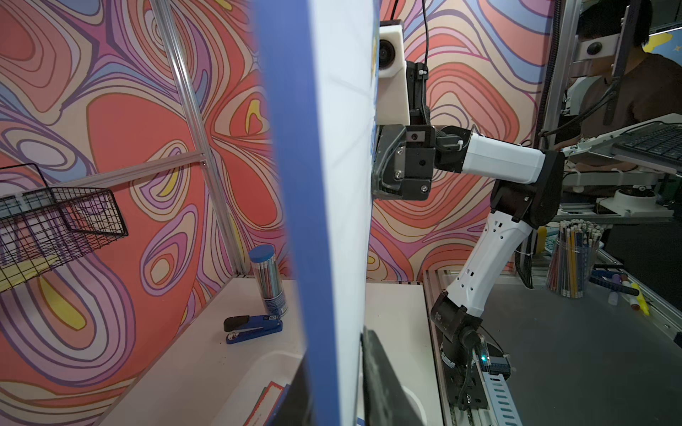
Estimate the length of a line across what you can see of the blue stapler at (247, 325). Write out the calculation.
Physical size: about 14.9 cm
Opposite edges: (225, 331), (280, 318)
Size in pixels = sqrt((280 - 225)^2 + (331 - 318)^2) = 57 px
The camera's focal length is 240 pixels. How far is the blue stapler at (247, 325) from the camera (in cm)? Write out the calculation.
Distance = focal length * physical size / size in pixels = 240 * 14.9 / 57 = 62.7 cm
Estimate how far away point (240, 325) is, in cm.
65.7
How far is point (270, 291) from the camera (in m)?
0.68
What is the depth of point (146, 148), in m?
0.66
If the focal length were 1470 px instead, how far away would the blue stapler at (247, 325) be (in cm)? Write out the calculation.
Distance = focal length * physical size / size in pixels = 1470 * 14.9 / 57 = 384.3 cm
